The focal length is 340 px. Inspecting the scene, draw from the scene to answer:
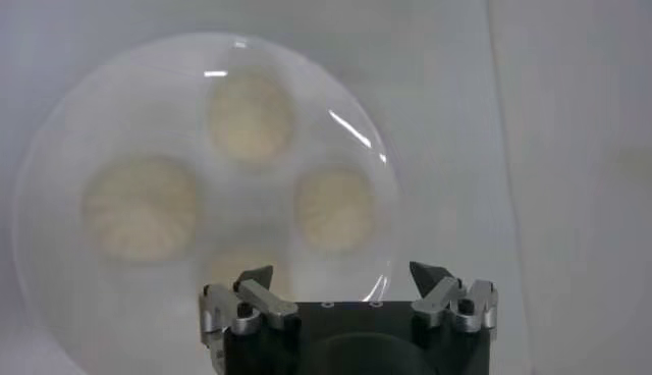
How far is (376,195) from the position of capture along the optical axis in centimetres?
35.9

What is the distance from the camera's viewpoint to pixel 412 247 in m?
0.39

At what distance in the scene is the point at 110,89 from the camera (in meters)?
0.27

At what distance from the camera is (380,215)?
1.188ft

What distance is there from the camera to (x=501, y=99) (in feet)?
1.58

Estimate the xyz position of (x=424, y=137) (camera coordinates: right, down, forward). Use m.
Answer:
(0.121, -0.072, 0.424)

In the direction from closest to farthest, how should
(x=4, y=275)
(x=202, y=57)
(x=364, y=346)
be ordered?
(x=364, y=346) → (x=4, y=275) → (x=202, y=57)

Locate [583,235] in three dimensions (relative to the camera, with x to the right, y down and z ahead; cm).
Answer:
(30.3, 5.0, 39.6)

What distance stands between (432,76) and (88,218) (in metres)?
0.41

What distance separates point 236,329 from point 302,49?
310mm

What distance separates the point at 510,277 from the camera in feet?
1.52

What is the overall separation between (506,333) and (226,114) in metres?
0.45

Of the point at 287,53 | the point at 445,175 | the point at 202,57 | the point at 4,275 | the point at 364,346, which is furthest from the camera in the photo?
the point at 445,175

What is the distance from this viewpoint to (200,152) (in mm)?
301

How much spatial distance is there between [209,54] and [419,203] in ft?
0.92

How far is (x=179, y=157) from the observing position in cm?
29.3

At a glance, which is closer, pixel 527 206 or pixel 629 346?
pixel 629 346

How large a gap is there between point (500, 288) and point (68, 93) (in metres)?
0.52

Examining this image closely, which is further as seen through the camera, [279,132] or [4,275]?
[279,132]

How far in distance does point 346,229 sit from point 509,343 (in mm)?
296

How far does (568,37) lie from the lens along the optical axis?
409 millimetres

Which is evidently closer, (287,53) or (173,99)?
(173,99)

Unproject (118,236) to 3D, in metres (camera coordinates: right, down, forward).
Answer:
(-0.167, 0.034, 0.265)
